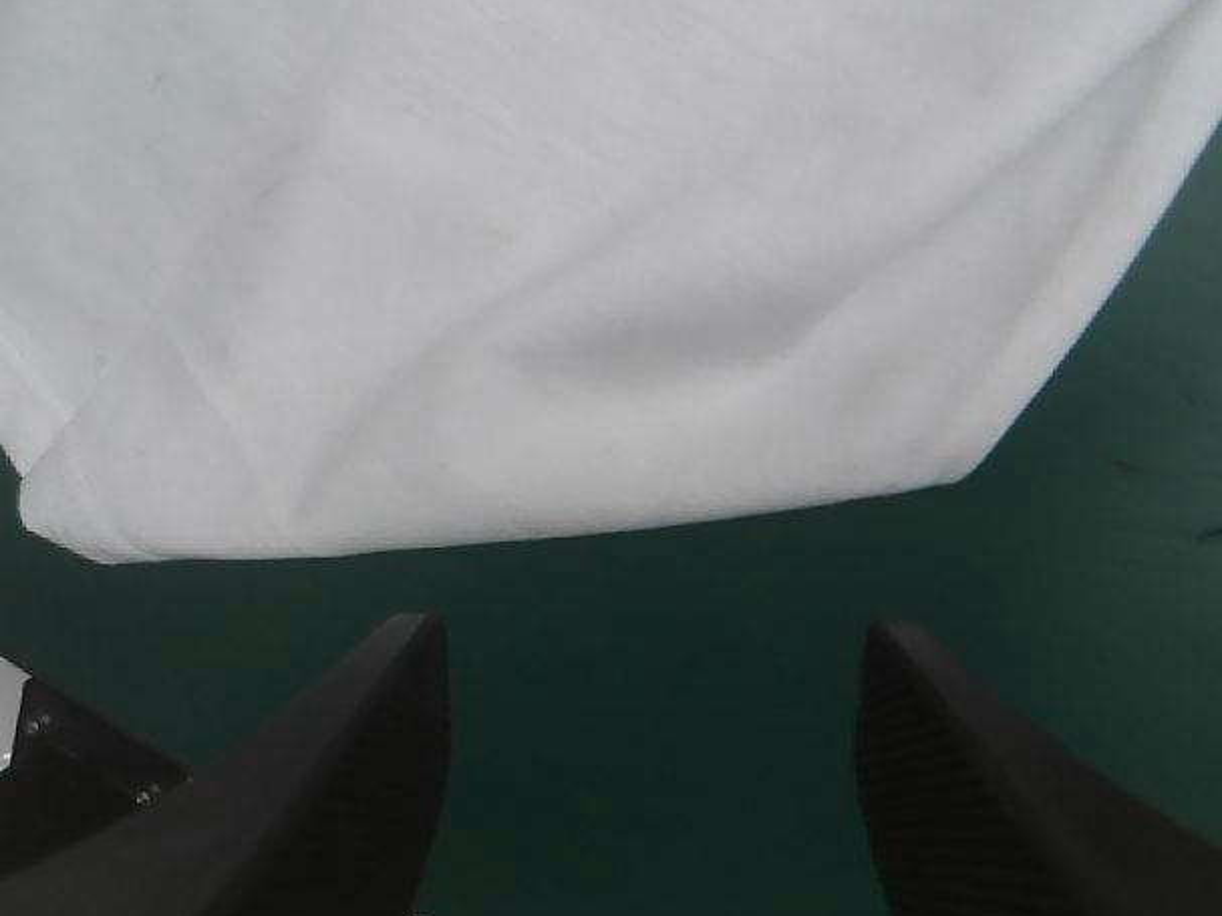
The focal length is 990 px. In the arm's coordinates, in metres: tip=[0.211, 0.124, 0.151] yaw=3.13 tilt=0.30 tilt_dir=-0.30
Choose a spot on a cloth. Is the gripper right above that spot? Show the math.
Cloth: at (395, 268)
Going straight down, the gripper lands at: (759, 497)
Gap right in the image ≈ -0.075 m
Gap up in the image ≈ 0.040 m
Image right, in the arm's axes = (cos(yaw), sin(yaw)) = (cos(3.13), sin(3.13)) = (-1.000, 0.012)
Image up, in the arm's axes = (-sin(yaw), cos(yaw)) = (-0.012, -1.000)
Move = gap right × image right + gap up × image up = -0.075 × (-1.000, 0.012) + 0.040 × (-0.012, -1.000) = (0.075, -0.041) m
Goal = tip + move = (0.211, 0.124) + (0.075, -0.041) = (0.286, 0.083) m
Distance to move = √(0.075² + (-0.041)²) = 0.085 m
Lined up (within 0.02 m)? 0.085 ≥ 0.02, so no
